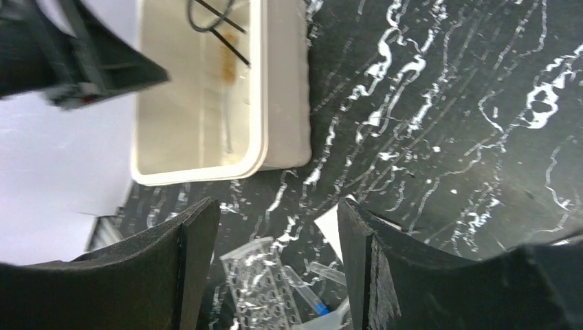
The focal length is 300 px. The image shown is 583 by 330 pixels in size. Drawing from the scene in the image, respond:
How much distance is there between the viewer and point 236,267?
46.2 centimetres

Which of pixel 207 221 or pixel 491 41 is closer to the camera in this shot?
pixel 207 221

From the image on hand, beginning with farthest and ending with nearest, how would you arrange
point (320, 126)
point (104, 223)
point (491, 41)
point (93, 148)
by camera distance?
point (104, 223), point (93, 148), point (320, 126), point (491, 41)

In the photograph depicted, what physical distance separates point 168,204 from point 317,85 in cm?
36.3

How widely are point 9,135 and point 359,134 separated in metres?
0.571

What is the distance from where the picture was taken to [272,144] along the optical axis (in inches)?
11.85

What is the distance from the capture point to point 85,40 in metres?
0.243

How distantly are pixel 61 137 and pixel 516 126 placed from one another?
27.67 inches

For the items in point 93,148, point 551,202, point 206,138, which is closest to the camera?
point 551,202

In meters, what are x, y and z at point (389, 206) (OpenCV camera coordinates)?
(0.114, 0.045, 0.347)

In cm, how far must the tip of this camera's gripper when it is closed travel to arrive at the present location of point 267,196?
29.6

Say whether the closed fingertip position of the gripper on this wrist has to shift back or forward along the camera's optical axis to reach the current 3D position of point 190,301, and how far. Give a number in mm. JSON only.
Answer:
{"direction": "back", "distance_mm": 42}

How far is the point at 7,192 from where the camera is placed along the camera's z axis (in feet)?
1.747

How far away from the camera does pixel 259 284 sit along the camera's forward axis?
0.435 metres

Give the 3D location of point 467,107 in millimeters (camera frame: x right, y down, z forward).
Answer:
(186, -64, 312)

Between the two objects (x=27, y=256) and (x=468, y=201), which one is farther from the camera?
(x=27, y=256)

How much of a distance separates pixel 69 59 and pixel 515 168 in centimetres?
41.2

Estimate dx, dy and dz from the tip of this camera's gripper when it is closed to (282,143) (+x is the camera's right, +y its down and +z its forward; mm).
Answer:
(-3, -44, 173)

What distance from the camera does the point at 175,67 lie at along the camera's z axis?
0.441m

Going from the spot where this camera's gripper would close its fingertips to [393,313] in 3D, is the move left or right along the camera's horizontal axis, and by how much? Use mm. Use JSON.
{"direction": "right", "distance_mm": 32}

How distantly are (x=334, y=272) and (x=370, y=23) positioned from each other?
0.320 m

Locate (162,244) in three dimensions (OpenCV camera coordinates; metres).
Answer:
(-0.038, 0.022, 0.087)

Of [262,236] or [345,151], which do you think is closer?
[345,151]

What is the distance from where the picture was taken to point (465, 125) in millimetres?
312

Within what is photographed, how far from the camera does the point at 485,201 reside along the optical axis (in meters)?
0.297

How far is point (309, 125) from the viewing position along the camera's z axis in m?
0.407

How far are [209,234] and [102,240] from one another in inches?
27.75
